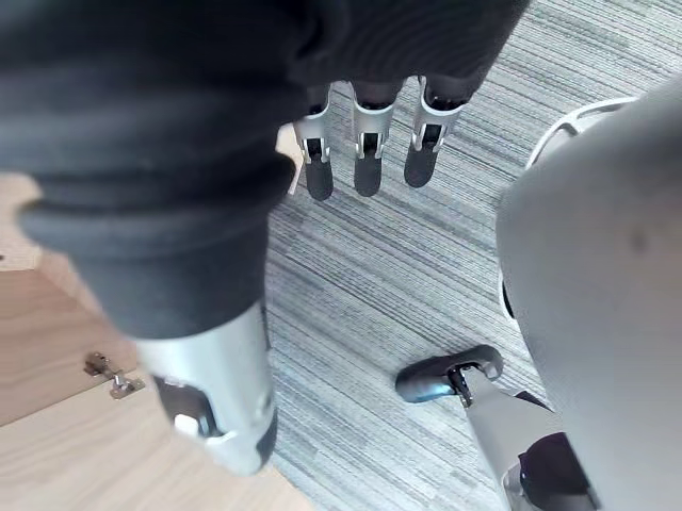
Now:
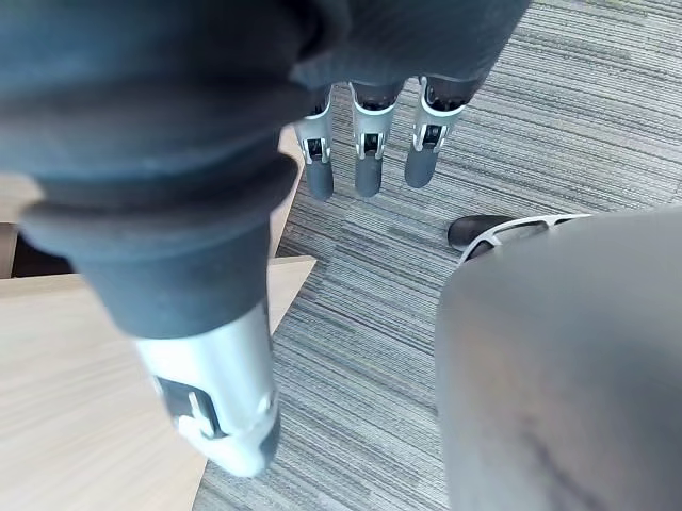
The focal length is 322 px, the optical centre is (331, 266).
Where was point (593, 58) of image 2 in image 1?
[593, 40]
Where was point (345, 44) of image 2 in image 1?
on the gripper
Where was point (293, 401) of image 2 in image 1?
hidden
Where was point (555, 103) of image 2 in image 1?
[551, 81]
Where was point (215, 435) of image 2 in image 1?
on the gripper
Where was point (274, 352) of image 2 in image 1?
hidden
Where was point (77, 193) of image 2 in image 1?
on the gripper
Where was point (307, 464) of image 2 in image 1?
hidden
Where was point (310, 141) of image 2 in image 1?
on the gripper
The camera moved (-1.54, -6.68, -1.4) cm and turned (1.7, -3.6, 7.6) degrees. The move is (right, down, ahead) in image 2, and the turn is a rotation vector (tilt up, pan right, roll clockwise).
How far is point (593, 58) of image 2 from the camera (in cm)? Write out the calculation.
Match in image 1: (593, 40)
Lens distortion: small
Without the rotation = (593, 40) rotated by (-1.7, 3.6, -7.6) degrees = (589, 8)
Shift in y = 8 - 58 = -50 px
Pixels from centre = 8 - 266 = -258 px
Depth = (focal length · move down - pixels from centre · move ahead) / shift = (322 · (-6.68) - (-258) · (-1.4)) / (-50) = (-2150.96 - 361.2) / (-50) = -2512.16 / (-50) = 50.2 cm
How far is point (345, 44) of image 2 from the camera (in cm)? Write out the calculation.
Match in image 1: it moves with the camera, so can't triangulate
Depth by eye ≈ 6.0 cm
